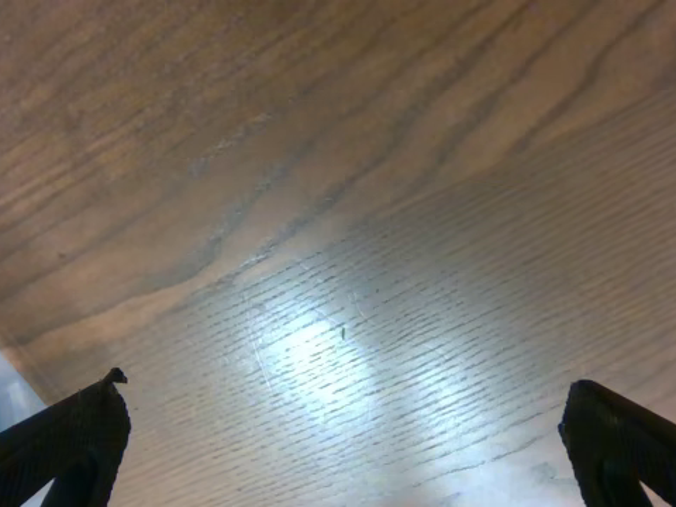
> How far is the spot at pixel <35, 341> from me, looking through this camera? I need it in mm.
~246 mm.
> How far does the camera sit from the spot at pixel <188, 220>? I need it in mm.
~220 mm.
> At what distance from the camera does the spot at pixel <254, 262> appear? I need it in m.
~0.227 m.
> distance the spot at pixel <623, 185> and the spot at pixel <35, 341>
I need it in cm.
~30.8 cm.
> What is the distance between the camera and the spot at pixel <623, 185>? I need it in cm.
~20.9 cm.
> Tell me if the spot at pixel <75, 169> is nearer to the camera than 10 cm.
No.
